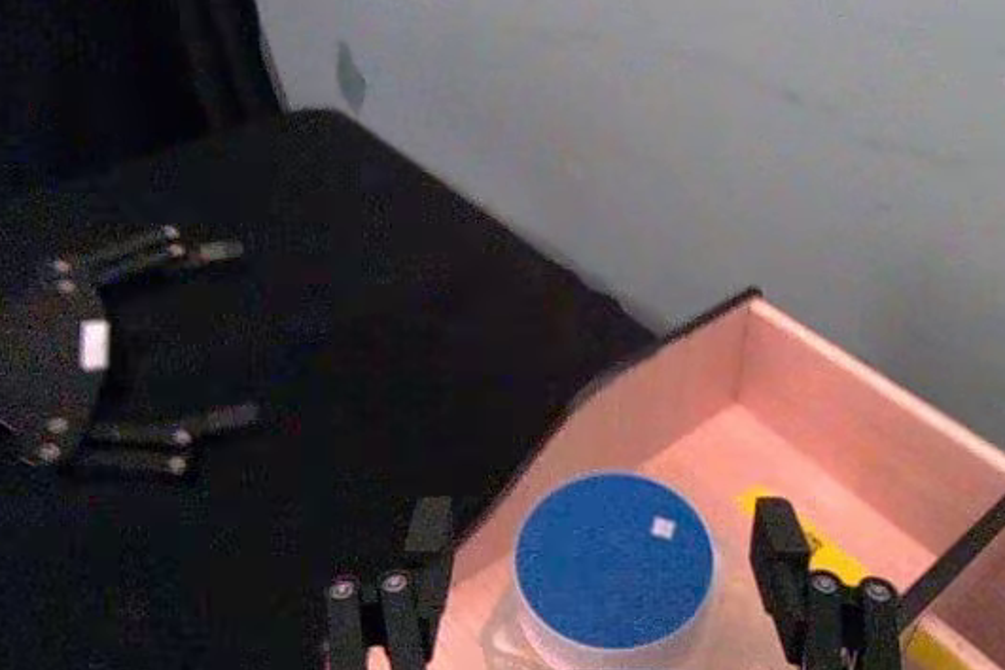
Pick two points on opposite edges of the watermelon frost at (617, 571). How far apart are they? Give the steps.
Real size ≈ 5.1 cm
Edges: (515, 571), (712, 571)
Size in the image = 712 - 515 = 197 px
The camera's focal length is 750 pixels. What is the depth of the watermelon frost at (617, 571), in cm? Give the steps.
Depth = focal length × real size / size in the image = 750 × 5.1 / 197 = 19.4 cm
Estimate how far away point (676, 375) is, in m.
0.271
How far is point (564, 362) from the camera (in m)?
0.457
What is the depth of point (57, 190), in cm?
65.5
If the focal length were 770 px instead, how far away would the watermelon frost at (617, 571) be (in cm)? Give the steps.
Depth = focal length × real size / size in the image = 770 × 5.1 / 197 = 19.9 cm
